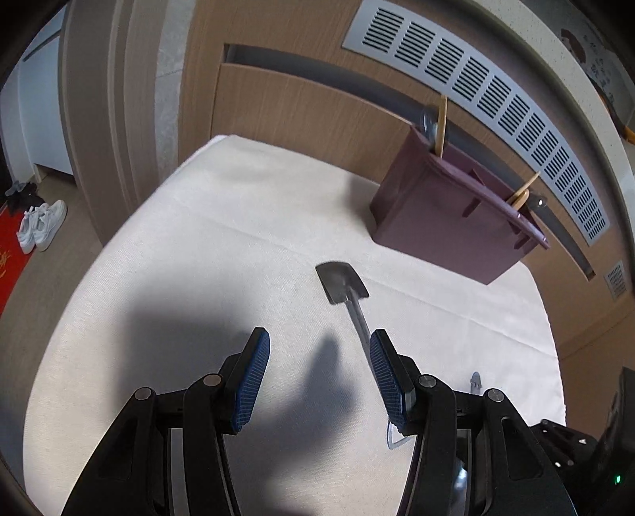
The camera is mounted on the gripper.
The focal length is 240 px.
larger camera distance the surface at (x=452, y=259) or the surface at (x=358, y=356) ... the surface at (x=452, y=259)
farther-by the surface at (x=213, y=191) vs the surface at (x=349, y=434) ... 7.4 cm
the surface at (x=247, y=270) distance to camera ... 16.6 cm
